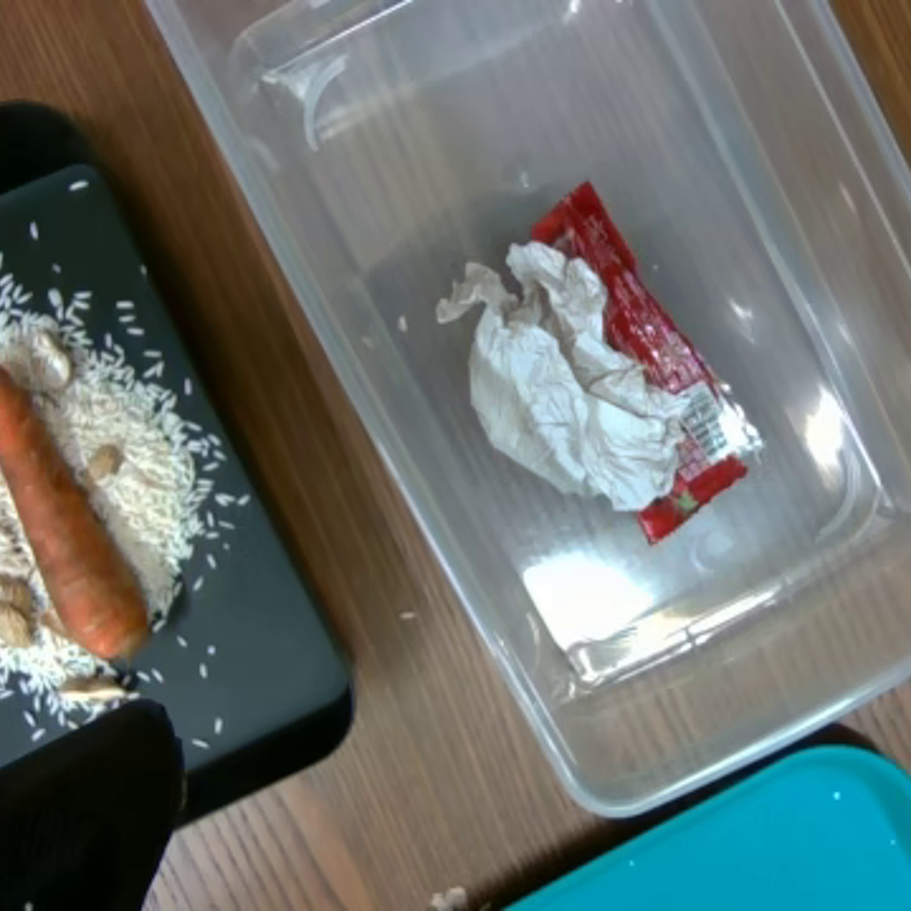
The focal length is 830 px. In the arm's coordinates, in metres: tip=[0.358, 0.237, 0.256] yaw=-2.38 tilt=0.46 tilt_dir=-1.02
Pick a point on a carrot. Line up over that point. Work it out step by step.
Carrot: pixel (92, 583)
Going straight down, the gripper lands at: (508, 529)
Error right in the image ~ -0.160 m
Error up in the image ~ -0.019 m
Image right, in the arm's axes = (cos(yaw), sin(yaw)) = (cos(-2.38), sin(-2.38)) = (-0.724, -0.690)
Image up, in the arm's axes = (-sin(yaw), cos(yaw)) = (0.690, -0.724)
Move = error right * image right + error up * image up = -0.160 * (-0.724, -0.690) + (-0.019) * (0.690, -0.724) = (0.103, 0.124) m
New position = tip + move = (0.358, 0.237) + (0.103, 0.124) = (0.461, 0.361) m
Length of the move = sqrt(0.103**2 + 0.124**2) = 0.161 m
Lined up already (within 0.02 m)? 0.161 >= 0.02, so no
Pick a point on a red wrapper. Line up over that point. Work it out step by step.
Red wrapper: pixel (575, 229)
Going straight down, the gripper lands at: (508, 529)
Error right in the image ~ 0.021 m
Error up in the image ~ 0.117 m
Image right, in the arm's axes = (cos(yaw), sin(yaw)) = (cos(-2.38), sin(-2.38)) = (-0.724, -0.690)
Image up, in the arm's axes = (-sin(yaw), cos(yaw)) = (0.690, -0.724)
Move = error right * image right + error up * image up = 0.021 * (-0.724, -0.690) + 0.117 * (0.690, -0.724) = (0.066, -0.099) m
New position = tip + move = (0.358, 0.237) + (0.066, -0.099) = (0.424, 0.138) m
Length of the move = sqrt(0.066**2 + (-0.099)**2) = 0.119 m
Lined up already (within 0.02 m)? 0.119 >= 0.02, so no
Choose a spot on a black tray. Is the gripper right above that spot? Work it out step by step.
Black tray: pixel (1, 168)
Going straight down, the gripper lands at: (508, 529)
Error right in the image ~ -0.202 m
Error up in the image ~ 0.143 m
Image right, in the arm's axes = (cos(yaw), sin(yaw)) = (cos(-2.38), sin(-2.38)) = (-0.724, -0.690)
Image up, in the arm's axes = (-sin(yaw), cos(yaw)) = (0.690, -0.724)
Move = error right * image right + error up * image up = -0.202 * (-0.724, -0.690) + 0.143 * (0.690, -0.724) = (0.245, 0.036) m
New position = tip + move = (0.358, 0.237) + (0.245, 0.036) = (0.603, 0.273) m
Length of the move = sqrt(0.245**2 + 0.036**2) = 0.248 m
Lined up (within 0.02 m)? 0.248 >= 0.02, so no
